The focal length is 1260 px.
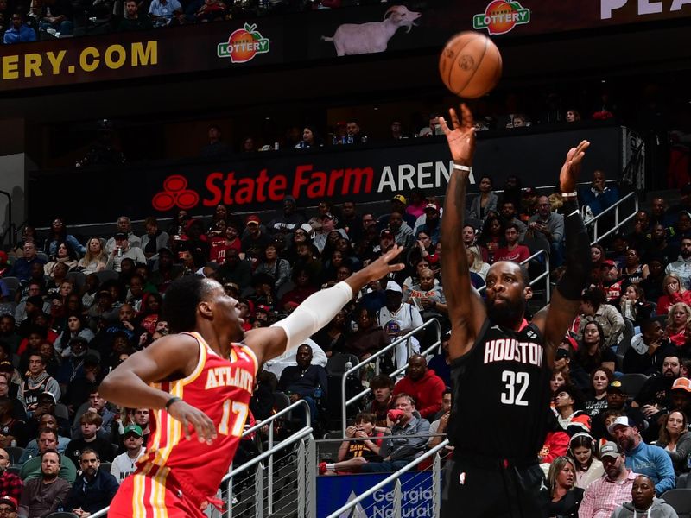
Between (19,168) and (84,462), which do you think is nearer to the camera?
(84,462)

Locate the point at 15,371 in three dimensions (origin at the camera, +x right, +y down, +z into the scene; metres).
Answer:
(-4.14, 1.41, 15.83)

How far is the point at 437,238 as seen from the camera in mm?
16578

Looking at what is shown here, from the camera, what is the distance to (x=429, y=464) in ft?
36.0

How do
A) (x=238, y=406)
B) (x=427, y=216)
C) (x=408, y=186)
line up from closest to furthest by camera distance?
(x=238, y=406)
(x=427, y=216)
(x=408, y=186)

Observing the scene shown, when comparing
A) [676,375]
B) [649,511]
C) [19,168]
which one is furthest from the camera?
[19,168]

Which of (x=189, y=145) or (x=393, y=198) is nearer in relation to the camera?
(x=393, y=198)

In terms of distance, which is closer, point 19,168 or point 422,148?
point 422,148

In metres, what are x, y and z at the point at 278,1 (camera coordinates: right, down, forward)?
(-1.11, -4.28, 20.98)

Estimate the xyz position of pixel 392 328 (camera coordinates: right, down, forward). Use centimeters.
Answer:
(54, 80, 1448)

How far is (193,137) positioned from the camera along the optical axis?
25.6m

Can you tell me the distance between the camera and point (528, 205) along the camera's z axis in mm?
16672

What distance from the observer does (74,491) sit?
12.0 meters

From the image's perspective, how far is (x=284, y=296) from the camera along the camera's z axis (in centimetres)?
1608

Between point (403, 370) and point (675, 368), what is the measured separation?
3.31 m

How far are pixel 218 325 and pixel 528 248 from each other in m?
10.8

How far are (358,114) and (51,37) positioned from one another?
5.89m

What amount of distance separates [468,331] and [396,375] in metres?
8.31

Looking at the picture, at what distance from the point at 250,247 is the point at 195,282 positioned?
12989 millimetres

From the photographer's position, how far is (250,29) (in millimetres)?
20922

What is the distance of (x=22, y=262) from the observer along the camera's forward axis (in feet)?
64.7

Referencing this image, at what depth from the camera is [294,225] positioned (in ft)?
61.8

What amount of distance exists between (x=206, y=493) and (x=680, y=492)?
5.88 meters
